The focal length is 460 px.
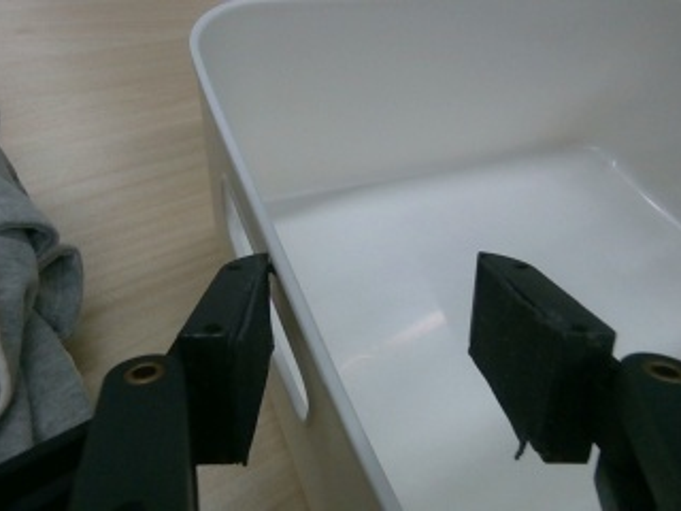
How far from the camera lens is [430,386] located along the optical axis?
0.187 metres

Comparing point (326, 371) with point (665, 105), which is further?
point (665, 105)

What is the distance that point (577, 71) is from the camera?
0.260 m

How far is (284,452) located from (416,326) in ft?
0.251

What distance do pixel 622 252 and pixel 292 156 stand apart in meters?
0.187

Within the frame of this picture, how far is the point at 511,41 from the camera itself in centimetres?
22.3

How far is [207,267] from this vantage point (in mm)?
203

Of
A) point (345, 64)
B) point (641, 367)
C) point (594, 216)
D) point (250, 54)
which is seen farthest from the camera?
point (594, 216)

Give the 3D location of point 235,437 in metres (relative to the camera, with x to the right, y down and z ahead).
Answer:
(-0.017, 0.029, 0.072)

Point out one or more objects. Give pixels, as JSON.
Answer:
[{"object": "slot handle", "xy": [284, 354]}]

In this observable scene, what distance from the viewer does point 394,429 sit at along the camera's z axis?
174 millimetres

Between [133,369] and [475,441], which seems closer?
[133,369]

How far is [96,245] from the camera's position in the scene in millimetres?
200

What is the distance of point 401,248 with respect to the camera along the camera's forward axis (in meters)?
0.226

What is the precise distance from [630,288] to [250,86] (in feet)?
0.695

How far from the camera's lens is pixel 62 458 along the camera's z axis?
6.2 centimetres

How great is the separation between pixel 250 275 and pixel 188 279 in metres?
0.120

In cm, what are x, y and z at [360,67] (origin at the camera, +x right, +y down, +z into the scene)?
(0.9, -7.9, 19.4)
